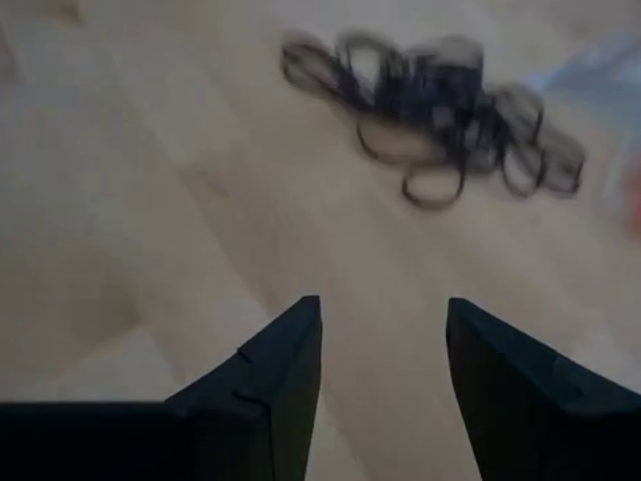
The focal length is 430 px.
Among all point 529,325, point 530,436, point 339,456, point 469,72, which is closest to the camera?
point 530,436

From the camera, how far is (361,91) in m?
0.259

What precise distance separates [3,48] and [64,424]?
0.287 meters

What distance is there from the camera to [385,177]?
0.229 metres

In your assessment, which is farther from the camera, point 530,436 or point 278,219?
point 278,219

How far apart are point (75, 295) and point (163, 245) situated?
0.040m

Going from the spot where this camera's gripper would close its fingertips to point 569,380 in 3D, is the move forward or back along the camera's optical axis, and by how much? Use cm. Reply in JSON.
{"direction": "back", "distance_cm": 4.7}

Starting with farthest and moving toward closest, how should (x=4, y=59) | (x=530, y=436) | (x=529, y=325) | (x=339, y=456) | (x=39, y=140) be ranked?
(x=4, y=59) → (x=39, y=140) → (x=529, y=325) → (x=339, y=456) → (x=530, y=436)

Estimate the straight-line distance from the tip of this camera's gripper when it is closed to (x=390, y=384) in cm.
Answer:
7.8

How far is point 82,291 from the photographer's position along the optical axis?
18.2 centimetres

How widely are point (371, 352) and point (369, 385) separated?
0.54 inches

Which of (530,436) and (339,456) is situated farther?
(339,456)

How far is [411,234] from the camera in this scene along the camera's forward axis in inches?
8.36

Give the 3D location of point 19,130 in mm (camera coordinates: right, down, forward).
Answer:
(-148, -54, 219)

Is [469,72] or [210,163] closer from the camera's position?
[210,163]

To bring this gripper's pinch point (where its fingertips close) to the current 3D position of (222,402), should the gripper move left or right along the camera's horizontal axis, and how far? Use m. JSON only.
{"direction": "left", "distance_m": 0.029}

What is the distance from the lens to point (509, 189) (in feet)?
0.768

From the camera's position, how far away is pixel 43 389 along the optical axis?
0.530 feet

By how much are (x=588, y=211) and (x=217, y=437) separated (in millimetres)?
249

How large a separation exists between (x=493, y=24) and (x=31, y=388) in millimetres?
350

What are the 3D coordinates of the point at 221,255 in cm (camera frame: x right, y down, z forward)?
(-4.4, 0.7, 19.6)

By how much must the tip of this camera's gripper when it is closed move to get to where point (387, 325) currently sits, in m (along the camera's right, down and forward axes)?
(0.014, 0.018, 0.079)

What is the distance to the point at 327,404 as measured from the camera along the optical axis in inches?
6.63

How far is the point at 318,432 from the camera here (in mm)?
163

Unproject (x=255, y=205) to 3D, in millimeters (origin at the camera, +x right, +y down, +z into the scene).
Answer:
(-31, -17, 212)

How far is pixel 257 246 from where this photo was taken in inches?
7.88

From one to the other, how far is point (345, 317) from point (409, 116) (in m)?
0.124
